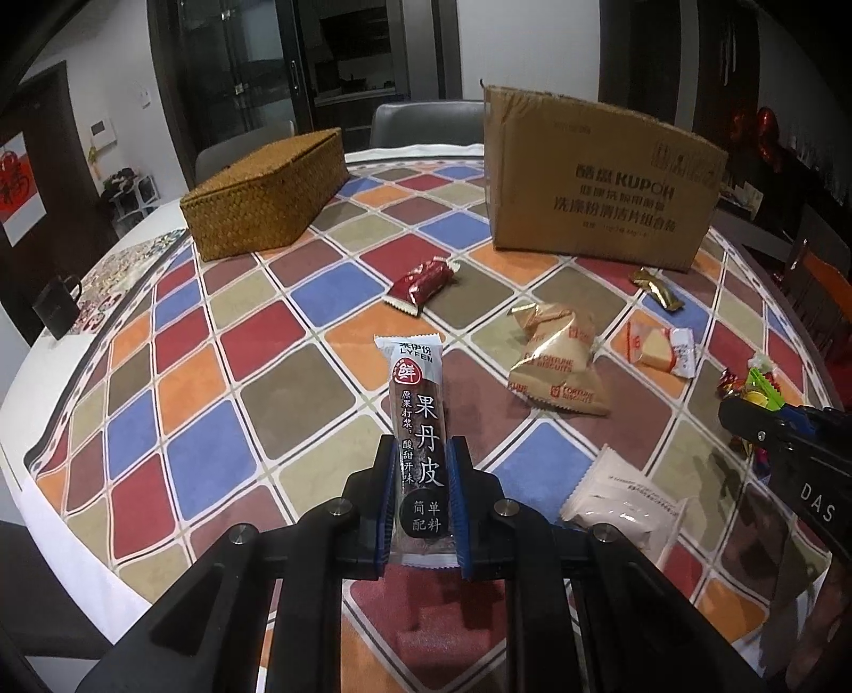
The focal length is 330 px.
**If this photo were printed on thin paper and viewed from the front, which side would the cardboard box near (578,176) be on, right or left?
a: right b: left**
a

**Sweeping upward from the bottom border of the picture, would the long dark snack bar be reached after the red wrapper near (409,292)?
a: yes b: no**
b

